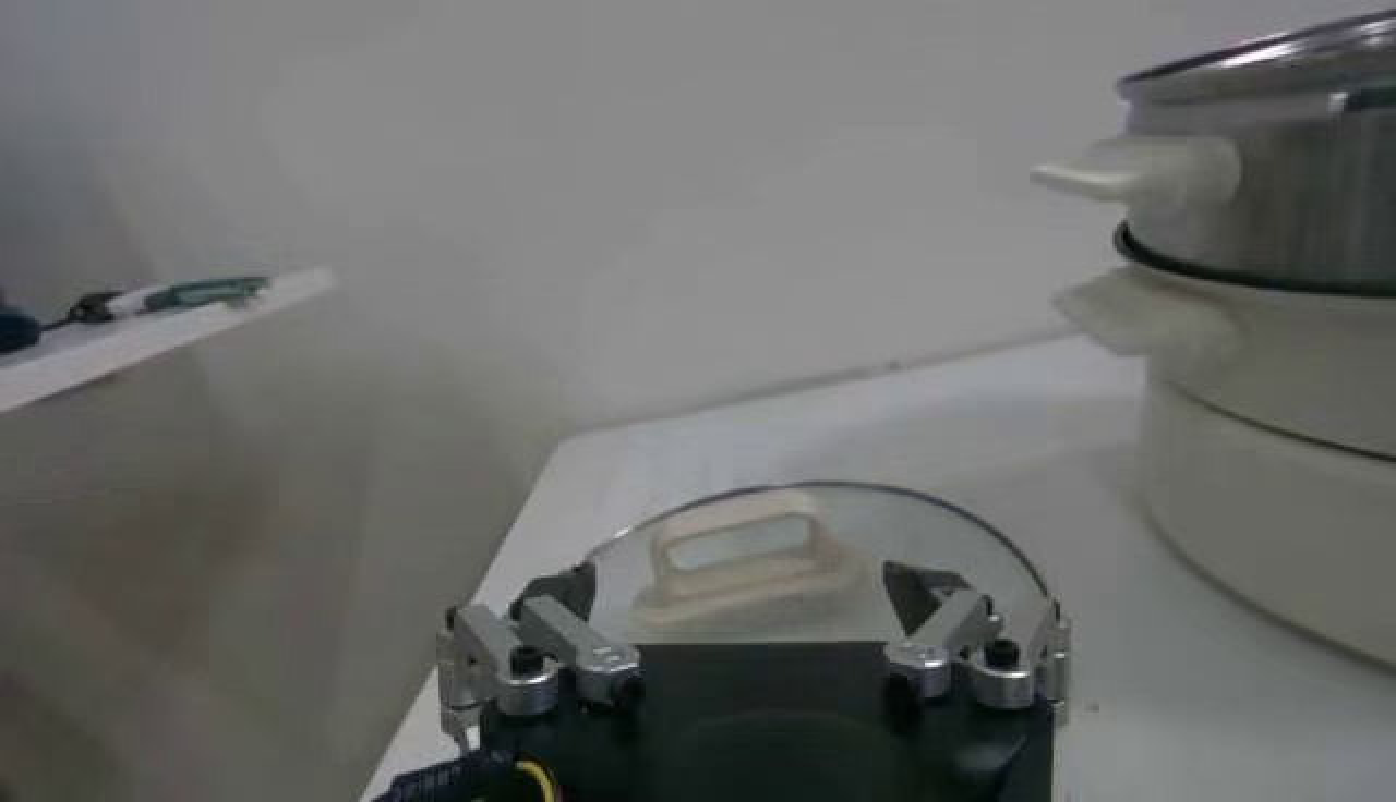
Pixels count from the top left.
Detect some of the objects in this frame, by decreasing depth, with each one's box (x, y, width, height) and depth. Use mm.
glass pot lid: [587, 482, 462, 161]; 342 mm
white shelf: [0, 268, 336, 144]; 341 mm
white electric steamer pot: [1034, 11, 362, 654]; 238 mm
glass pot lid: [1119, 11, 277, 91]; 203 mm

